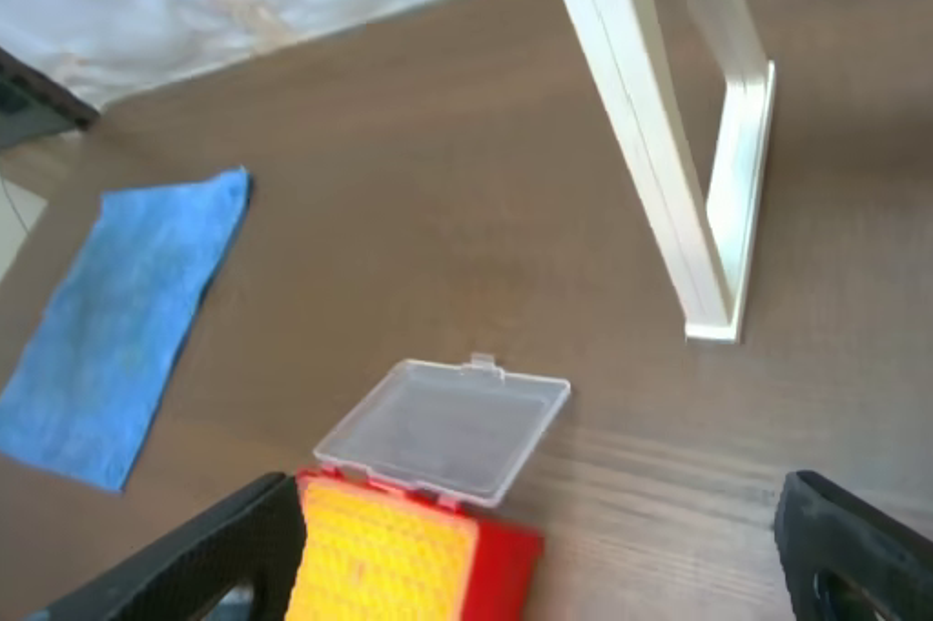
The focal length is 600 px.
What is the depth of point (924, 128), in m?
0.295
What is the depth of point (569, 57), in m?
0.442
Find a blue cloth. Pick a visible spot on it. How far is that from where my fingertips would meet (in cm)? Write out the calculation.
Where the fingertips would meet: pixel (539, 481), depth ≈ 9.9 cm
Blue cloth: pixel (70, 419), depth ≈ 56.5 cm
Forward = object depth - fingertip depth = 56.5 - 9.9 = 46.6 cm
Right of the fingertips ≈ -44.6 cm
Down from the fingertips ≈ 8.6 cm
Distance = √(forward² + right² + down²) = √(46.6² + (-44.6)² + 8.6²) = 65.1 cm
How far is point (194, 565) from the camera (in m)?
0.072
